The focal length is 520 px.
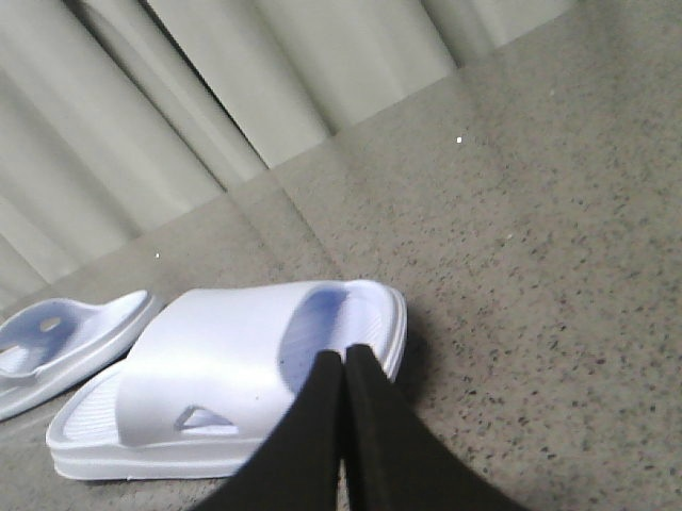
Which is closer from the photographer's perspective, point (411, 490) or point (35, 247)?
point (411, 490)

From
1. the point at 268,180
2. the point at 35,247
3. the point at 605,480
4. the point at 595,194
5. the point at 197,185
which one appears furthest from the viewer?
the point at 35,247

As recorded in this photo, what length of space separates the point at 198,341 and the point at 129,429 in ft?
0.171

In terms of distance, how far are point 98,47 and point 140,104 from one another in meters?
0.080

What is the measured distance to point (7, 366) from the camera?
1.465 ft

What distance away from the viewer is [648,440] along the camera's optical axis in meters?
0.152

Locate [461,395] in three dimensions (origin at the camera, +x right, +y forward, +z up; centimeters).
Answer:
(4.5, 20.2, -5.8)

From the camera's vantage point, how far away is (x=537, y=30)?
54.2cm

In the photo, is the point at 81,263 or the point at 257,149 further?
the point at 81,263

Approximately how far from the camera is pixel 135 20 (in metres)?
0.609

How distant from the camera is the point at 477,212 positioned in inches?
12.09

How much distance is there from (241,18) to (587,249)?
501 millimetres

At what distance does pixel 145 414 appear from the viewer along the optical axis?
9.19 inches

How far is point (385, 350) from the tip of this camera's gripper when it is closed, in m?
0.086

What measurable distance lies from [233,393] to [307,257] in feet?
0.600

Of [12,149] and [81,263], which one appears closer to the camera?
[12,149]

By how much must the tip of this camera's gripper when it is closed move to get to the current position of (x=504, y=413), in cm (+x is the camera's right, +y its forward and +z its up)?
(5.6, 6.8, -2.8)

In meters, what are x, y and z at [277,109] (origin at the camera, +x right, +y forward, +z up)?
(-0.083, 0.643, 0.167)

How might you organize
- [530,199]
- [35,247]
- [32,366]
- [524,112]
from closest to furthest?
[530,199] < [524,112] < [32,366] < [35,247]

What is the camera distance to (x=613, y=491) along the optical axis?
0.479ft

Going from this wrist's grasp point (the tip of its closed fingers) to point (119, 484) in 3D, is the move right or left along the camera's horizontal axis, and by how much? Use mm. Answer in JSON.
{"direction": "left", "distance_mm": 122}

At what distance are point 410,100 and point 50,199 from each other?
53.9 cm

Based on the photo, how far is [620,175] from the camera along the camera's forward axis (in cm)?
26.2

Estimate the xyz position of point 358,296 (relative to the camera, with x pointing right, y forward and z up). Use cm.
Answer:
(0.7, 25.6, -2.6)

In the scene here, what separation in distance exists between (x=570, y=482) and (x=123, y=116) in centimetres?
67.0

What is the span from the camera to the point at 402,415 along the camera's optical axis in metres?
0.084

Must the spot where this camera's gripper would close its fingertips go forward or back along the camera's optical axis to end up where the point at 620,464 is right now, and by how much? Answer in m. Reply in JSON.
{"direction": "forward", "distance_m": 0.033}
